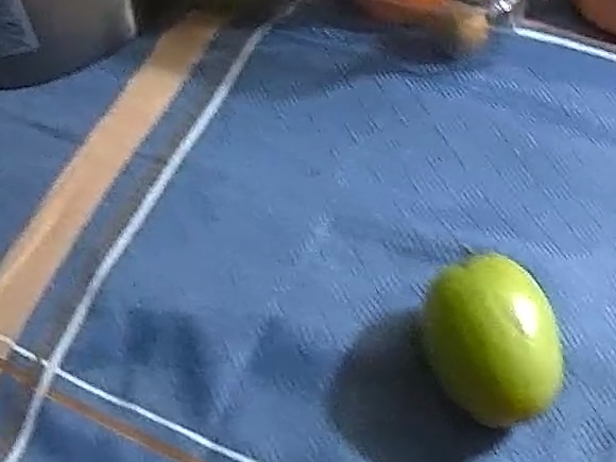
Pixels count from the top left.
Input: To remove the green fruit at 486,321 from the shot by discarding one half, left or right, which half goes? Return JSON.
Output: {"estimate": "right"}
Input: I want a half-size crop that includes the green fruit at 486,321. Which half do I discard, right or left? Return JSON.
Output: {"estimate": "left"}
